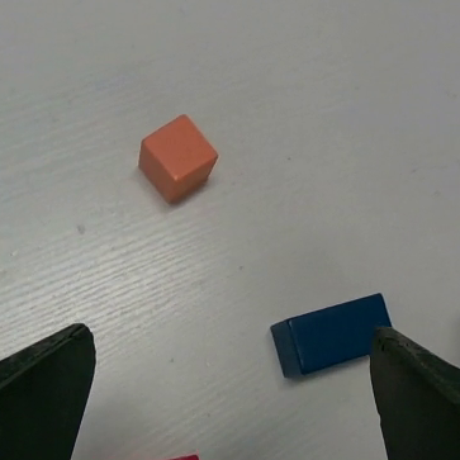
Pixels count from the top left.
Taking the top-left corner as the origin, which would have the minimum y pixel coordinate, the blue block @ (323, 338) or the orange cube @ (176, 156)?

The orange cube

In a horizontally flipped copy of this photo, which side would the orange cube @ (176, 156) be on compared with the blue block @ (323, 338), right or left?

Right

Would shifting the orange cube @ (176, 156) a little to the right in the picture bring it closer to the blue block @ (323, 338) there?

Yes

